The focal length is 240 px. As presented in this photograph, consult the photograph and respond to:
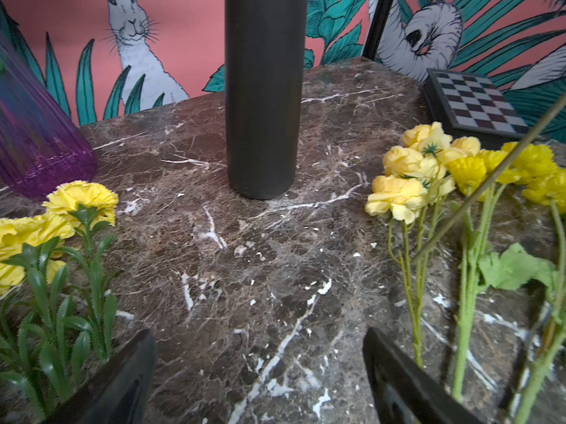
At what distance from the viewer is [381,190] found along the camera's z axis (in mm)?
303

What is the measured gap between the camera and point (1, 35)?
0.203 meters

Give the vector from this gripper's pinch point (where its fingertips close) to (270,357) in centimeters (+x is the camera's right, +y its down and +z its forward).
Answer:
(-0.2, 7.3, 12.0)

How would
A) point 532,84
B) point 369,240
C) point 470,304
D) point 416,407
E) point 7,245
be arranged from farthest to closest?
point 532,84
point 369,240
point 470,304
point 7,245
point 416,407

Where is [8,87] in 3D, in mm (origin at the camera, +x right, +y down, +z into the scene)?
(-288, -122, 215)

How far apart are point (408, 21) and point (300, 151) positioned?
56.9cm

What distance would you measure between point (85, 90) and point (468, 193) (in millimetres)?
655

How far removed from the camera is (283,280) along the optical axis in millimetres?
263

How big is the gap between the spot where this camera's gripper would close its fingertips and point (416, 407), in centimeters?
5.3

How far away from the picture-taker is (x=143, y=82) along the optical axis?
1.491ft

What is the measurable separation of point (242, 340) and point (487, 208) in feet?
1.117

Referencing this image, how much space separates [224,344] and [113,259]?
15.7cm

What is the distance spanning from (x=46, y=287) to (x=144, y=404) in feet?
0.653

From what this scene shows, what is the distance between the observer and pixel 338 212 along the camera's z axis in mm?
333

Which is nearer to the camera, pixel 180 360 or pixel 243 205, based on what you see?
pixel 180 360

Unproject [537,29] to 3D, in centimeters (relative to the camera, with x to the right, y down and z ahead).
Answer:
(49.8, -33.8, 51.7)

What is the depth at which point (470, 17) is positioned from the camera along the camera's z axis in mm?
583

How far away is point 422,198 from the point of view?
0.983ft

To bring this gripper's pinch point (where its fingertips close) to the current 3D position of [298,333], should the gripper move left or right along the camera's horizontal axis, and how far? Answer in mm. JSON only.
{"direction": "right", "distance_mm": 23}

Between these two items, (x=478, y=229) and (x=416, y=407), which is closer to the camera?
(x=416, y=407)

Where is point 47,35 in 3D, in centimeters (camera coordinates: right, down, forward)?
(-37.5, -26.5, 33.2)

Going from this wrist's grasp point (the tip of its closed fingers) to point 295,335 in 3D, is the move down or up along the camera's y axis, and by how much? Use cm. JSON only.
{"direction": "down", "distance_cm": 6.1}

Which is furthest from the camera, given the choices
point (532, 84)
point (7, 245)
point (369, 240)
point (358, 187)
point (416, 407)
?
point (532, 84)

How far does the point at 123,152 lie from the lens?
1.205 feet

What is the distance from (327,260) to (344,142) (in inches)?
9.38

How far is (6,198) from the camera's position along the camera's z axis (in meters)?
0.286

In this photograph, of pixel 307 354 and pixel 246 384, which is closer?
pixel 246 384
